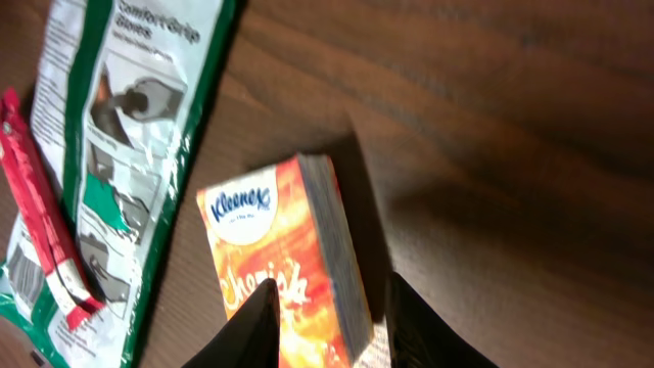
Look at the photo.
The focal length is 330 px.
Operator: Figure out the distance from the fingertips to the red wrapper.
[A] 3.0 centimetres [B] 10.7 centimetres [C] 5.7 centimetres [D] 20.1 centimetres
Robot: D
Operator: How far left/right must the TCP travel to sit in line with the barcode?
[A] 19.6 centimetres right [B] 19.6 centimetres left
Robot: B
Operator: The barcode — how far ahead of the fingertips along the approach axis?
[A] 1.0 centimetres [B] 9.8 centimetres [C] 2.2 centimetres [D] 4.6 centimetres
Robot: B
